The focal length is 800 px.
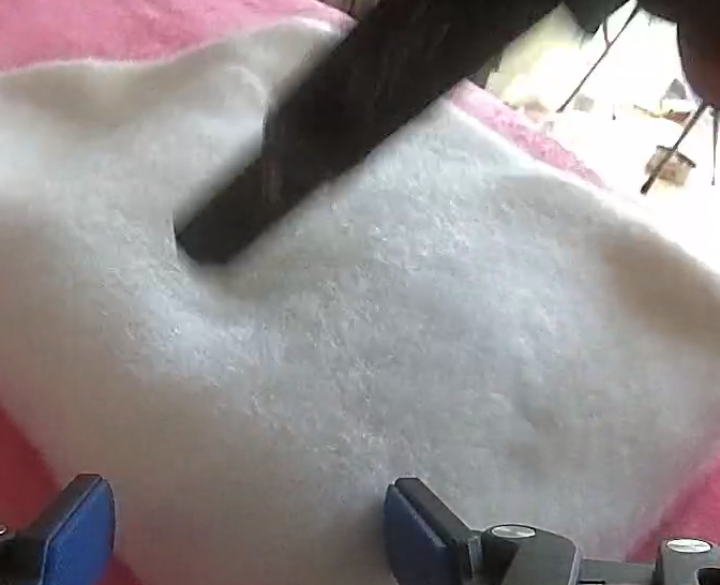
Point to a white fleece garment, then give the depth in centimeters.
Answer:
(353, 332), 20.3 centimeters

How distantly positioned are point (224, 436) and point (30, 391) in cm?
5.9

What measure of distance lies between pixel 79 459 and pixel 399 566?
9.0 centimetres

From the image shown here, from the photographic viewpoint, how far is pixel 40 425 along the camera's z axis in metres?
0.189

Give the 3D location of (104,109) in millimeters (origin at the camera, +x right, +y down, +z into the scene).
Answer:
(-96, -70, 289)

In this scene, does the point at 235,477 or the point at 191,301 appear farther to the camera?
the point at 191,301

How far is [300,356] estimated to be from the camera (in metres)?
0.192

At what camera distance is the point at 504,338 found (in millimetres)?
215

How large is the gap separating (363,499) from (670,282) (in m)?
0.143

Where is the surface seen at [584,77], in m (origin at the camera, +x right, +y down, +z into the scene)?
(0.636, -0.592, 2.120)

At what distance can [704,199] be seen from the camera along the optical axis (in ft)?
6.445

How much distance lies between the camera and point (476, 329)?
0.705 feet

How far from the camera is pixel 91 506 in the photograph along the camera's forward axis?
4.61 inches

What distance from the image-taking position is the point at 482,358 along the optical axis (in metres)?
0.208

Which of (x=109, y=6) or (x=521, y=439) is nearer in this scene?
(x=521, y=439)

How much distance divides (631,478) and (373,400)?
7.5cm

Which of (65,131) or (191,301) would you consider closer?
(191,301)

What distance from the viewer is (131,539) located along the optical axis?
173 millimetres
